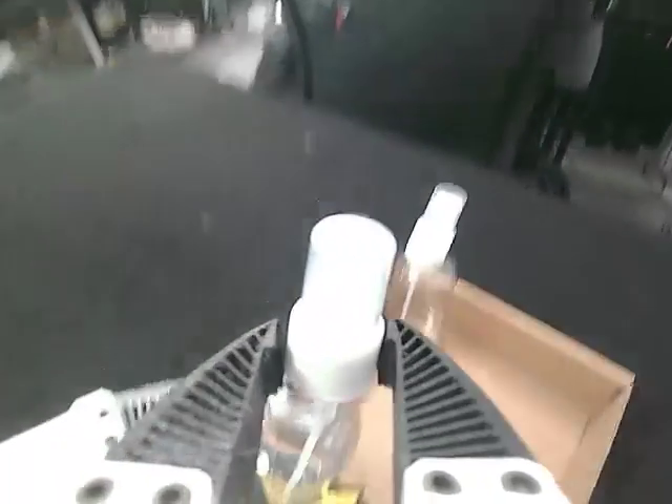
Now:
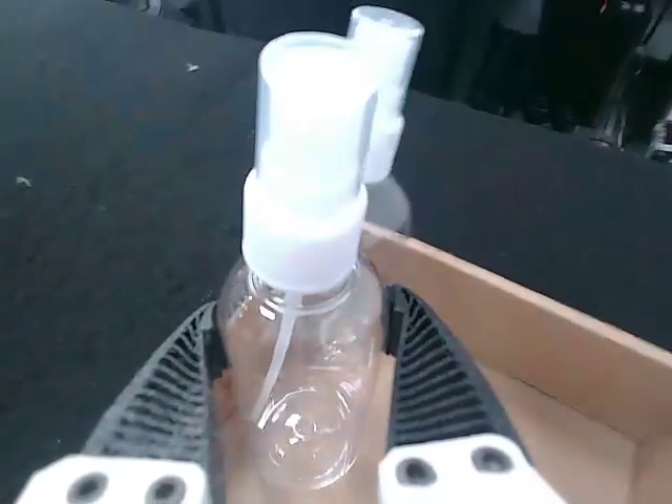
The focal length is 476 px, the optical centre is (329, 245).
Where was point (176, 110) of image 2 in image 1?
[290, 148]
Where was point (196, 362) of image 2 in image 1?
on the gripper
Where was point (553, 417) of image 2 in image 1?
[533, 363]
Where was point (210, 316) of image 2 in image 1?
on the gripper
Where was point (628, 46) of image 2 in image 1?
out of view
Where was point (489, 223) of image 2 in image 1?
[508, 238]
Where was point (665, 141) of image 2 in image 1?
out of view
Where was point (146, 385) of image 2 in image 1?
on the gripper
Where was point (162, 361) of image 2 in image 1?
on the gripper
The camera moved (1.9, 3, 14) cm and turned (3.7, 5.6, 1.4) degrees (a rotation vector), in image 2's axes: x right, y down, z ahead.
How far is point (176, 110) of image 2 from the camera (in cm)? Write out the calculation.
Same point in image 1: (290, 148)
Lens distortion: small
Without the rotation = (290, 148) rotated by (-3.7, -5.6, -1.4) degrees = (241, 180)
Parallax in y = 180 - 110 = 70 px
Pixels from centre = 180 - 245 = -65 px
Depth = (focal length · move down - pixels from centre · move ahead) / parallax = (476 · 3 - (-65) · 14) / 70 = (1428 - (-910)) / 70 = 2338 / 70 = 33.4 cm
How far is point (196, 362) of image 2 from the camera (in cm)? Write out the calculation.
Same point in image 1: it moves with the camera, so can't triangulate
Depth by eye ≈ 9.8 cm
